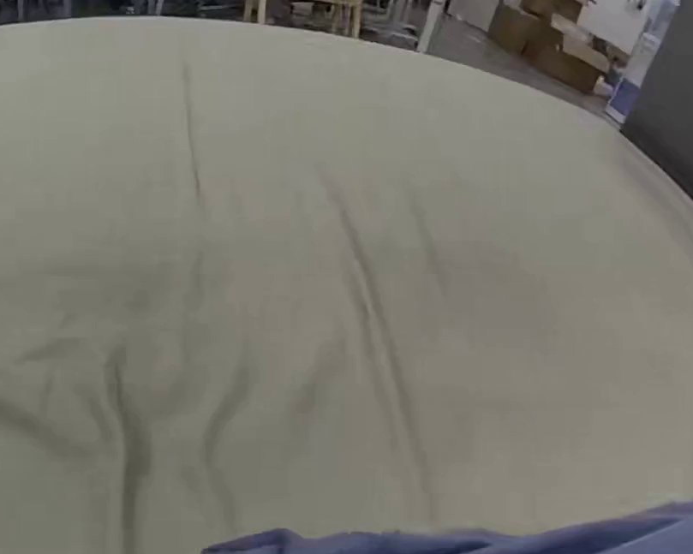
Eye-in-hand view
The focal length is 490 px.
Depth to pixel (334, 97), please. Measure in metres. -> 0.674 m.
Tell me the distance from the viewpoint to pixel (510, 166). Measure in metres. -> 0.656 m.
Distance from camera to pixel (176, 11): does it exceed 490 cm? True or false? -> False.
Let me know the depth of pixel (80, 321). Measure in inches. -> 10.8 in.
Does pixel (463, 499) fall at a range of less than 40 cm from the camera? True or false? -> True.
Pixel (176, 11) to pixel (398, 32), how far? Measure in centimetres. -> 171.4 cm.
